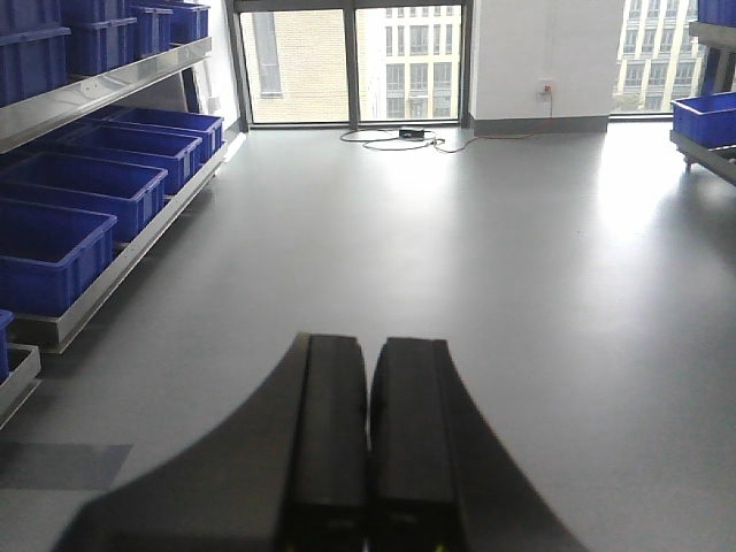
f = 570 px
measured depth of point (145, 344): 1.79 m
farther from lens, point (83, 250) or point (511, 202): point (511, 202)
distance from camera to point (462, 82): 3.63 m
point (145, 344) distance from point (244, 121): 2.32 m
depth reading for point (521, 117): 3.44 m
more distant of point (451, 505) / point (244, 121): point (244, 121)
